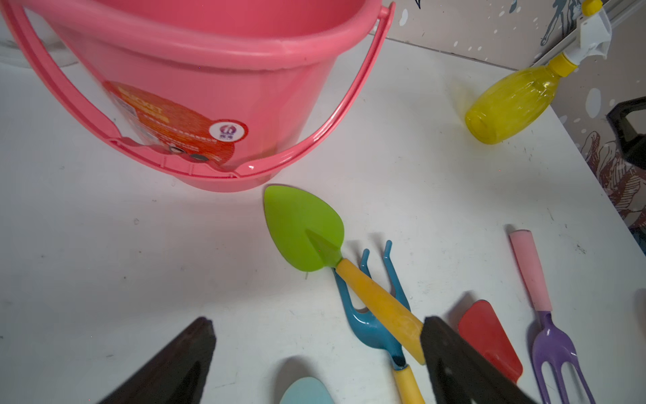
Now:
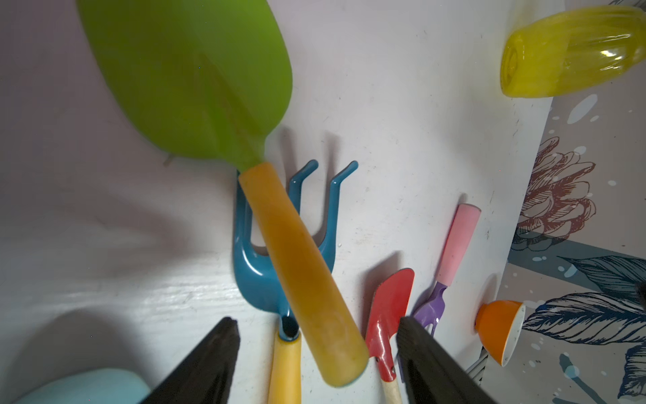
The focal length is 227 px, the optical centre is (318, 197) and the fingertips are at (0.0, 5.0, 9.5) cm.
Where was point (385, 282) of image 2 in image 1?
[464, 317]
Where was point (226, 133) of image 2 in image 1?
[324, 253]
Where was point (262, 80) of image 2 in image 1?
[331, 226]
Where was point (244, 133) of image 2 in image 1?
[330, 250]
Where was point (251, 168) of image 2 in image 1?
[339, 264]
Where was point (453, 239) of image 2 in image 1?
[524, 265]
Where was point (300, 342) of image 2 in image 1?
[409, 368]
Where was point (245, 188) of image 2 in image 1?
[340, 272]
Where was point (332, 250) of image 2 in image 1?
[405, 301]
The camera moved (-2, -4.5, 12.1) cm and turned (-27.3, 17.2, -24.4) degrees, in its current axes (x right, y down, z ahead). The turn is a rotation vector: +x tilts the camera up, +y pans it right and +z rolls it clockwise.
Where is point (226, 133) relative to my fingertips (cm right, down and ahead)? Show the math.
Same point in image 1: (324, 253)
Lens distortion: small, but non-square pixels can throw off triangulation
Depth by eye ≈ 10.9 cm
Right of the camera ≈ -4.4 cm
Down from the camera ≈ -2.9 cm
From the fingertips = (right, down, depth) - fingertips = (-4.4, -2.9, 10.9) - (0.0, 5.0, 9.5) = (-4.4, -7.9, 1.4) cm
Is that point where the fingertips would close? no
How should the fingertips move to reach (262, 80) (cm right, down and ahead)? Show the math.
Same point in image 1: (331, 226)
Lens distortion: small, but non-square pixels can throw off triangulation
Depth by eye ≈ 11.8 cm
Right of the camera ≈ -2.9 cm
Down from the camera ≈ -5.7 cm
From the fingertips = (right, down, depth) - fingertips = (-2.9, -5.7, 11.8) - (0.0, 5.0, 9.5) = (-2.9, -10.7, 2.3) cm
Is that point where the fingertips would close? no
